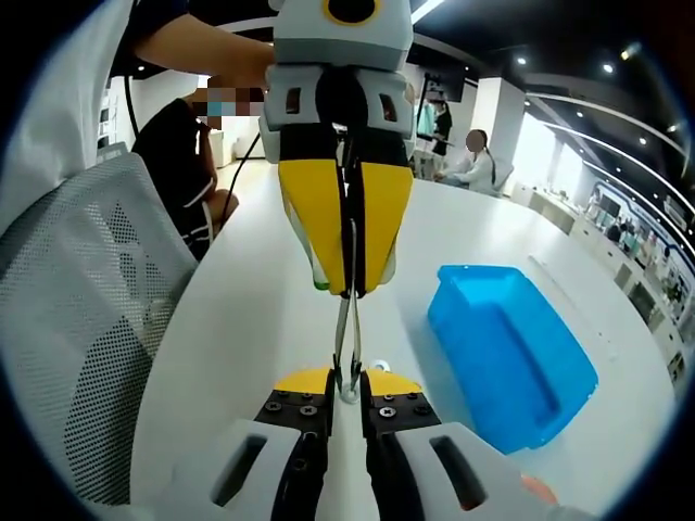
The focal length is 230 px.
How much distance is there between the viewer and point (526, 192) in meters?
2.244

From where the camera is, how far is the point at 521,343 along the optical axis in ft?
0.605

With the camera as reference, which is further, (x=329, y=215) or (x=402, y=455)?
(x=329, y=215)

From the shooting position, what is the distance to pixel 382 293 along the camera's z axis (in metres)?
0.232

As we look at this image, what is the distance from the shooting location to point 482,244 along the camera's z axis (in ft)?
1.220

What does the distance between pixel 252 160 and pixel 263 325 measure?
4.309 meters

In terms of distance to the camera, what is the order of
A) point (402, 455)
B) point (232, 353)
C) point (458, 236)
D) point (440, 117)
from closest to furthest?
point (402, 455) → point (232, 353) → point (458, 236) → point (440, 117)

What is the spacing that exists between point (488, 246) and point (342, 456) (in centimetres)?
40.1

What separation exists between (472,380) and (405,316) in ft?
0.294

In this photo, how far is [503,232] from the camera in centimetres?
45.1

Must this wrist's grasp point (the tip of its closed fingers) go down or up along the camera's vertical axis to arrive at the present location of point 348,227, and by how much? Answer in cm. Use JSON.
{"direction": "up", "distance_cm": 7.5}

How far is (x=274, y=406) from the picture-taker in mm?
67

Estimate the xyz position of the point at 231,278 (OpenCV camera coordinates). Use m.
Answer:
(-0.122, 0.013, 0.217)

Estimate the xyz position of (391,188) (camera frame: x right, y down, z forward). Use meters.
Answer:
(0.015, -0.028, 0.080)

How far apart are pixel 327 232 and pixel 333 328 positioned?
0.428ft

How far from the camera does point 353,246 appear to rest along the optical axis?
0.079 metres

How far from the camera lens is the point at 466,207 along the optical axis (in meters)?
0.547

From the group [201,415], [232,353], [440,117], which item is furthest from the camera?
[440,117]

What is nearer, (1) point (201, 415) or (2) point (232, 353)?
(1) point (201, 415)

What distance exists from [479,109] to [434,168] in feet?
8.545

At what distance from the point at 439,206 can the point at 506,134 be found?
13.488ft

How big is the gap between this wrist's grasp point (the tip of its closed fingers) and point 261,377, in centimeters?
7.0

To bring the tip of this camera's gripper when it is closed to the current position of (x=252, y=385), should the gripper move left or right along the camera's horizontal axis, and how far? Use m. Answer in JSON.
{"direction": "left", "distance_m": 0.071}

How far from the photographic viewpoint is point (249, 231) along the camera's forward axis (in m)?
0.295

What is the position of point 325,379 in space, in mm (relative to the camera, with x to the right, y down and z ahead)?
(-10, 48, 90)

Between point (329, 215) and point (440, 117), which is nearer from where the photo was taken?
point (329, 215)

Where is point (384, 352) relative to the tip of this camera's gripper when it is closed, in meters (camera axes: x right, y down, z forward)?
(0.024, 0.007, 0.048)
